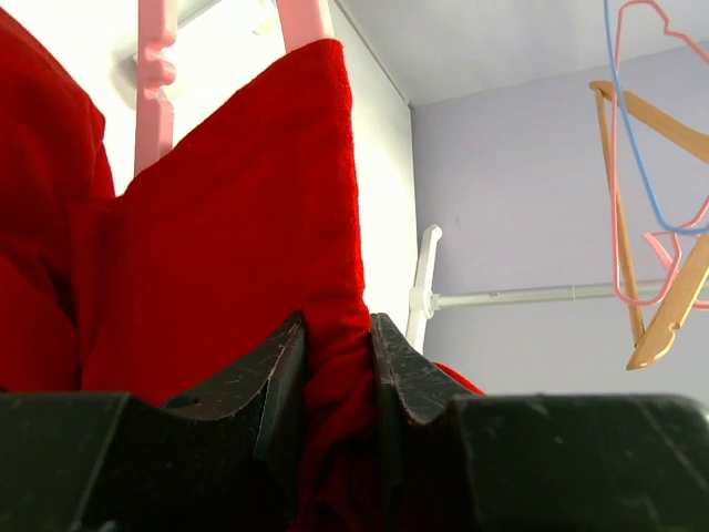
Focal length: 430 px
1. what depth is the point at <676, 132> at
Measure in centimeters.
It's roughly 50.4 cm from the lens.
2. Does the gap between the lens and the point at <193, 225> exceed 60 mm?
yep
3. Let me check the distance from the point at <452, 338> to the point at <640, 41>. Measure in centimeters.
About 61.1 cm.
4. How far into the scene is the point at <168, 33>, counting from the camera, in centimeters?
Estimated at 16.8 cm.
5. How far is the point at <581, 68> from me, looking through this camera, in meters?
Maybe 0.801 m.
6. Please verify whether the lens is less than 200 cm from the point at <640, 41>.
yep
